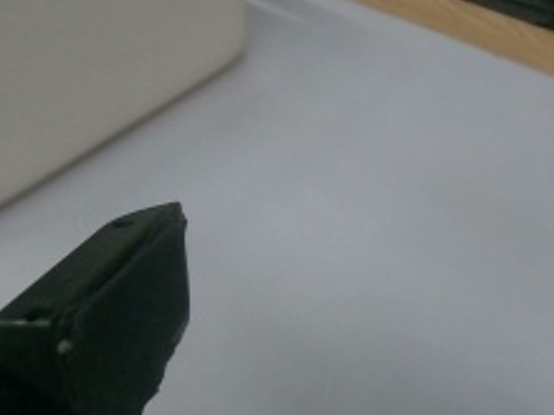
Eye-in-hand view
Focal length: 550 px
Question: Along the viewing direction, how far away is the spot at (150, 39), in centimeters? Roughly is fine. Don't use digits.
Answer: thirty-one centimetres

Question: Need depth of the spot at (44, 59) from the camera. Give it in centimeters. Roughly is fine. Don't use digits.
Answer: twenty-seven centimetres

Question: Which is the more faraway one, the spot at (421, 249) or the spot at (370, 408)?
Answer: the spot at (421, 249)

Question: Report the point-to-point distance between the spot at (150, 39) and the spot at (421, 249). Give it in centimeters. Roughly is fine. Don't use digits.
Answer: eighteen centimetres

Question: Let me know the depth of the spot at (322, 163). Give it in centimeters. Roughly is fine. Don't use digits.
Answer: thirty-two centimetres

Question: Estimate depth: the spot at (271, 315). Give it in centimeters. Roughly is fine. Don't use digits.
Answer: twenty-six centimetres

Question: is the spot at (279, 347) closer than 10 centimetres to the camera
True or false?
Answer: false

